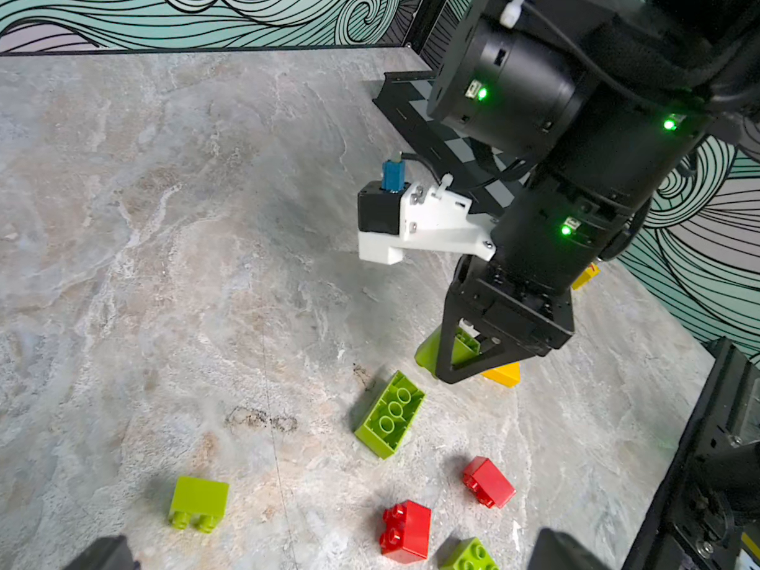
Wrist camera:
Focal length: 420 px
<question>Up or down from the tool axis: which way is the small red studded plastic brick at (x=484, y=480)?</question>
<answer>Down.</answer>
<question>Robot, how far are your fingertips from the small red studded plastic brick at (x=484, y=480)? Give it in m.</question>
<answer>~0.281 m.</answer>
